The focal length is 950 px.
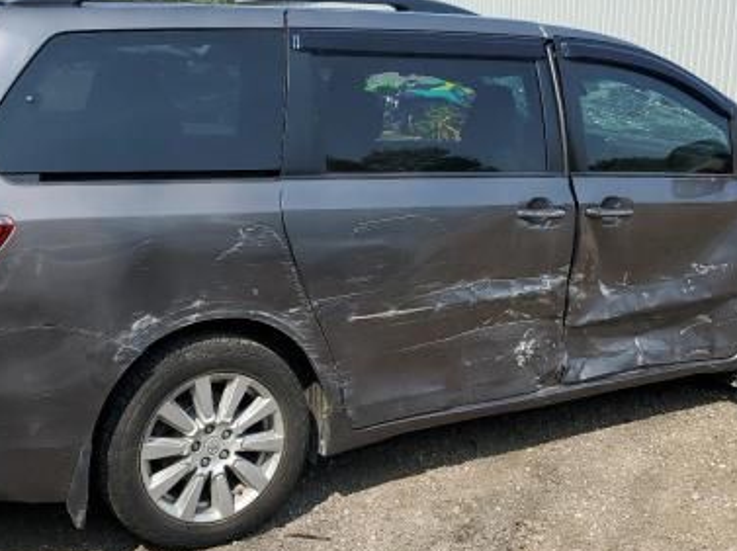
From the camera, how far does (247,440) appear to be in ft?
10.6

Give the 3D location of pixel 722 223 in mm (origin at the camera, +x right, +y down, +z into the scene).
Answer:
(1557, -227, 4210)

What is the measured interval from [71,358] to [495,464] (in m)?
1.89

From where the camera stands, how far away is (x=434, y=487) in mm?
3764

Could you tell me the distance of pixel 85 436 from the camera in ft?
9.70

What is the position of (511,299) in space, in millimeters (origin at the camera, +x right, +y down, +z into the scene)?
(551, 95, 3673)

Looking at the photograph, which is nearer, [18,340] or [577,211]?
[18,340]

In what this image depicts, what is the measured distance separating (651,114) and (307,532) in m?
2.31

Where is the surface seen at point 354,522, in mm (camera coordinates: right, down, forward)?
(-51, 915, 3489)

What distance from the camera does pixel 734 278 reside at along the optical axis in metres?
4.29

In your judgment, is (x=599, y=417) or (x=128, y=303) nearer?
(x=128, y=303)

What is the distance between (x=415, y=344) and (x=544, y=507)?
0.81 metres

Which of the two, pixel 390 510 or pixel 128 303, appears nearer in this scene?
pixel 128 303

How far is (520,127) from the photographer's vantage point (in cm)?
374

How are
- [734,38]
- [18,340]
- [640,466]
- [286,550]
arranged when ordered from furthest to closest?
1. [734,38]
2. [640,466]
3. [286,550]
4. [18,340]

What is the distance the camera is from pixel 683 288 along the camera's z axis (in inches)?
164

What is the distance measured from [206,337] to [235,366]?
0.45ft

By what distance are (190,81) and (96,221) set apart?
23.3 inches

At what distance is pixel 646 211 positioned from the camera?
3967 millimetres

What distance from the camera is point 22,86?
9.38ft

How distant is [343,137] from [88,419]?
4.20ft

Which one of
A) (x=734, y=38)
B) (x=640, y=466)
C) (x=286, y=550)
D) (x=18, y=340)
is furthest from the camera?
(x=734, y=38)

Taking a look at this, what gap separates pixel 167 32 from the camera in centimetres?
311
